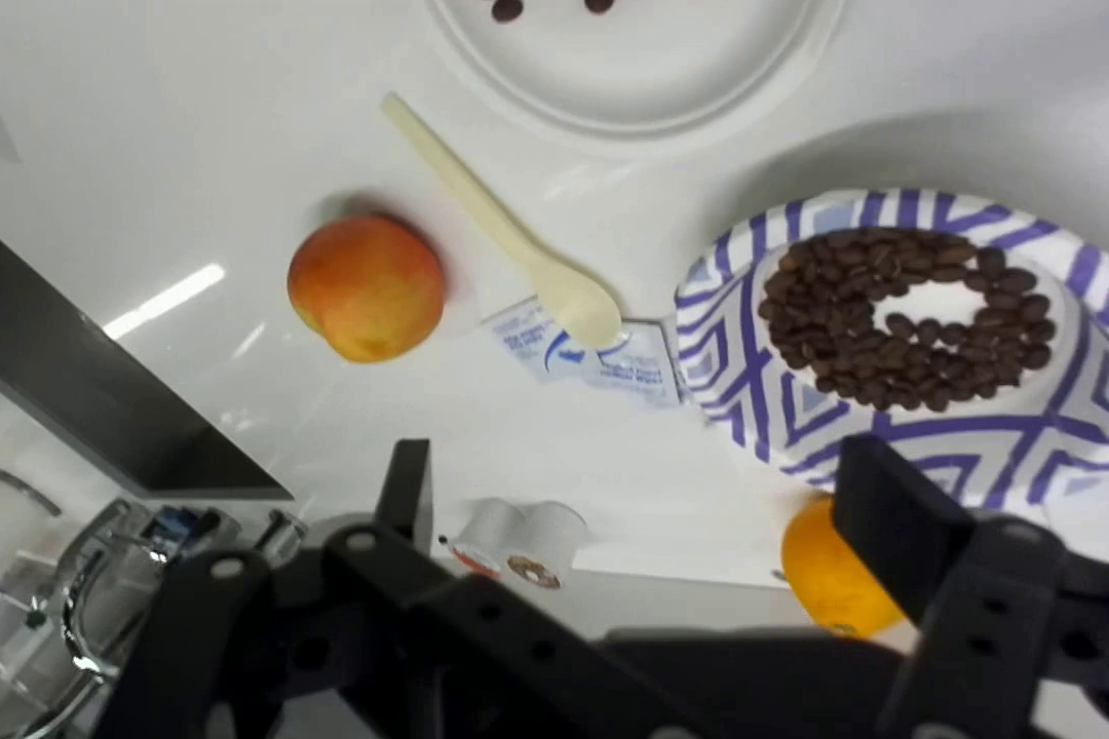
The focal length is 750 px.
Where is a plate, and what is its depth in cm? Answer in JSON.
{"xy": [647, 78], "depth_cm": 25.7}
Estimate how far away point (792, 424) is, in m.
0.321
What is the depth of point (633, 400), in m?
0.400
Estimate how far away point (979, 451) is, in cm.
29.0
